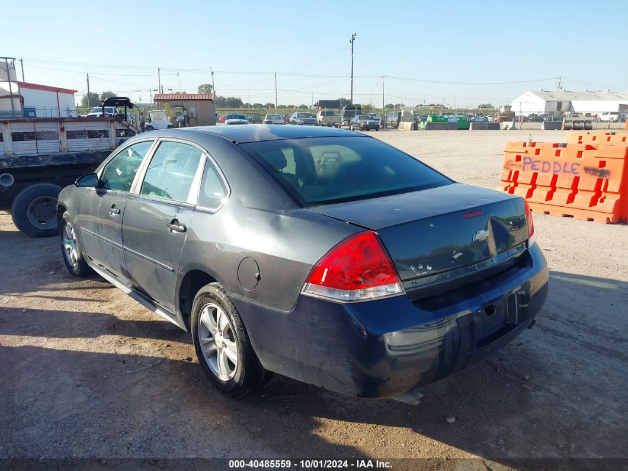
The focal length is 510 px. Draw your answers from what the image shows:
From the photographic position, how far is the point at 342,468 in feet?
8.63

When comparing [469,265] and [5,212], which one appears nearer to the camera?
[469,265]

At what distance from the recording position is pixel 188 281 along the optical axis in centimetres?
344

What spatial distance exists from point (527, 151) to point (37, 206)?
800 cm

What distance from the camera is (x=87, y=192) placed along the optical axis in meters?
4.95

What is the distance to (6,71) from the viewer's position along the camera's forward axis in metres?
12.7

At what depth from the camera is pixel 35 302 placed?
200 inches

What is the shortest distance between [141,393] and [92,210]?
6.92 feet

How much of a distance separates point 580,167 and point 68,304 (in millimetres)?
7279

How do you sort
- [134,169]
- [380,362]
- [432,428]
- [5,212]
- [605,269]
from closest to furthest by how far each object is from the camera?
[380,362], [432,428], [134,169], [605,269], [5,212]

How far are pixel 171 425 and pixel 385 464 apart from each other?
1263 millimetres

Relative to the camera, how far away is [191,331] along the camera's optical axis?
3561 mm

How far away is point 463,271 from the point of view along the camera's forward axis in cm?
272

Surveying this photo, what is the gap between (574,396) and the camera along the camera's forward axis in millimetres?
3207

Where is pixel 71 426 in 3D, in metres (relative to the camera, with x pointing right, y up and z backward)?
(-1.44, -1.13, -3.02)

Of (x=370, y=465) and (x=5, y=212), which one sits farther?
(x=5, y=212)

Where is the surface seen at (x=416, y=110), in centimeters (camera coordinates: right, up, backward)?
(1594, 1950, -7950)

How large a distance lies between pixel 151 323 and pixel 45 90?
4075cm

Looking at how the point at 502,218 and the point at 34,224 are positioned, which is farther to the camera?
the point at 34,224

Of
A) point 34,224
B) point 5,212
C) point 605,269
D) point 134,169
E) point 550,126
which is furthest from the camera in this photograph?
point 550,126

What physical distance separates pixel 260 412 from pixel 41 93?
4256 centimetres

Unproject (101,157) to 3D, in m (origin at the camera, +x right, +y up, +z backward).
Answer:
(-3.42, 1.26, -8.20)

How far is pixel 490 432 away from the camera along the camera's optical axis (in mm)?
2869
